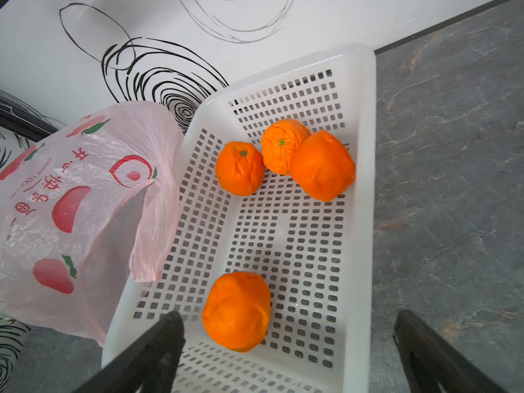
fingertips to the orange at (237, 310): 5.7 inches
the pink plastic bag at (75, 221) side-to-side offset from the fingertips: 11.3 inches left
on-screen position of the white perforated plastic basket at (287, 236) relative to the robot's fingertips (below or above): above
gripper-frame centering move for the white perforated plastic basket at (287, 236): 0.3 inches left, 3.8 inches down
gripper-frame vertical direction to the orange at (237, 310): down
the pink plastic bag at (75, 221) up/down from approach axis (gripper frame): 2.8 inches down
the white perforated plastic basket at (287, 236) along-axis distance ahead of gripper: 7.3 inches
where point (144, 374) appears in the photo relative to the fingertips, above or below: below
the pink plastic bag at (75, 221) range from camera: 11.4 inches
